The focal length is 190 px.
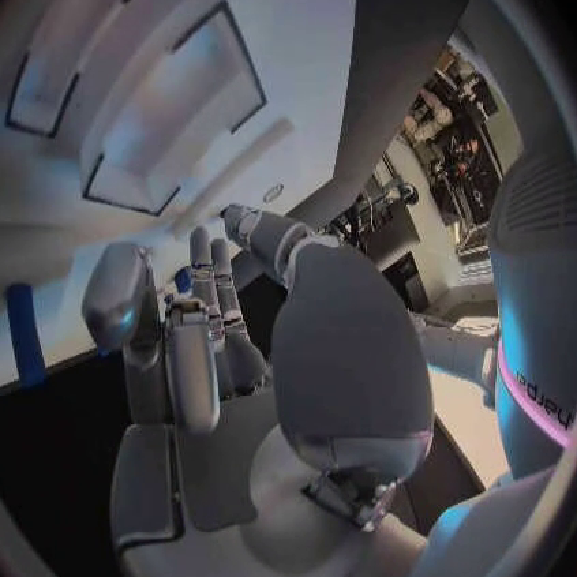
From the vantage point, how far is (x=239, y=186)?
124 mm

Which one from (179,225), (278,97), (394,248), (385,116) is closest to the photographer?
(278,97)

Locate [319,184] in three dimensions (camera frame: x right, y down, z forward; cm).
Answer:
(4.7, -11.8, 24.7)

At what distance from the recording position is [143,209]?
0.06 meters

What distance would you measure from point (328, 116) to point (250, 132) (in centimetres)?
7.2

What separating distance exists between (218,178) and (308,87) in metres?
0.07

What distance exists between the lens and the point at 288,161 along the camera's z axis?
0.470ft

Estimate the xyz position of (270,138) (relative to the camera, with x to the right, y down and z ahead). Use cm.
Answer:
(-1.0, -7.9, 10.6)

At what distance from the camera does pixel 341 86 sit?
0.10 m

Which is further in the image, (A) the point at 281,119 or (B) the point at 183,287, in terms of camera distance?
(B) the point at 183,287

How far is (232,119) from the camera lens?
0.06 m

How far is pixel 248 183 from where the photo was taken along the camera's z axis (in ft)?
0.43

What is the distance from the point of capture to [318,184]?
24.6 cm

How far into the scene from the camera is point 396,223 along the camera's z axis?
1.38 meters

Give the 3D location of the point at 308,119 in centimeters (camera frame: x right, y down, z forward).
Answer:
(1.7, -9.8, 11.2)

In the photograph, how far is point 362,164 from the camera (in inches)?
11.36

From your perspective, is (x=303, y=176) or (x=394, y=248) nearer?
(x=303, y=176)

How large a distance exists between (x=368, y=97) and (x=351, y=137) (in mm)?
53

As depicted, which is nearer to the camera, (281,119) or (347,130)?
(281,119)

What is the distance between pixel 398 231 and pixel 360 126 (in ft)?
4.92

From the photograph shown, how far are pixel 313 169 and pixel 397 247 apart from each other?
1.51 meters

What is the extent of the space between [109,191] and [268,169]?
112 millimetres

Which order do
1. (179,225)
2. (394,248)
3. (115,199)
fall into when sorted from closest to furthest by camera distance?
(115,199), (179,225), (394,248)
